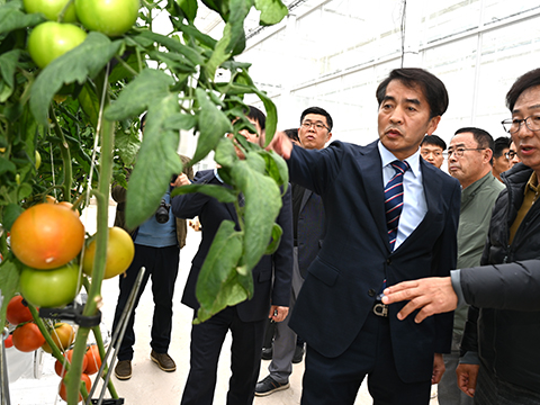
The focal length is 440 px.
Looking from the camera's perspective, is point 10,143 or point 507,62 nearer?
point 10,143

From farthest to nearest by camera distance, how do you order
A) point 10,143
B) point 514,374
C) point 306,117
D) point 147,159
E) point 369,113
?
point 369,113
point 306,117
point 514,374
point 10,143
point 147,159

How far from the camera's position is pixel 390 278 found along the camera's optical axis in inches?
59.9

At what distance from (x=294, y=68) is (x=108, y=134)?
10662mm

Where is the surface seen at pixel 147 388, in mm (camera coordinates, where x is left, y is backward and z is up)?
(785, -2855, -1196)

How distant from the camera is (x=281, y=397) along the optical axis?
2921mm

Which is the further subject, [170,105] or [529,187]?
[529,187]

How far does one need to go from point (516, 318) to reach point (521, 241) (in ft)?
0.85

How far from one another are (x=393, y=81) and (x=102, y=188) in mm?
1476

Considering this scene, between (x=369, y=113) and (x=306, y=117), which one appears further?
(x=369, y=113)

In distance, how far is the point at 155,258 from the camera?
10.2ft

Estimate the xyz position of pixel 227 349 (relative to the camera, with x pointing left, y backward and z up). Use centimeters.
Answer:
(34, -360, -119)

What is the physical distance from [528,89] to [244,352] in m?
1.70

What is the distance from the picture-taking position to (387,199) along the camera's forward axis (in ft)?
5.22

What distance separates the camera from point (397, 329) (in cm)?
151

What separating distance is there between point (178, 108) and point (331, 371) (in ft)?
4.36

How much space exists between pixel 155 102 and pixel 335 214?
4.15ft

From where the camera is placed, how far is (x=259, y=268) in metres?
2.19

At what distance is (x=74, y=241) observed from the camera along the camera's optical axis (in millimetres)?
493

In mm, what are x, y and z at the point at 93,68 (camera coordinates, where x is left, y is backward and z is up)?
(146, -363, 111)

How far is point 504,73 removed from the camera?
19.8 feet

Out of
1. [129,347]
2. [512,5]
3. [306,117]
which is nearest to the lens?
[129,347]

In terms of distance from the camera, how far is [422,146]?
3.51 metres
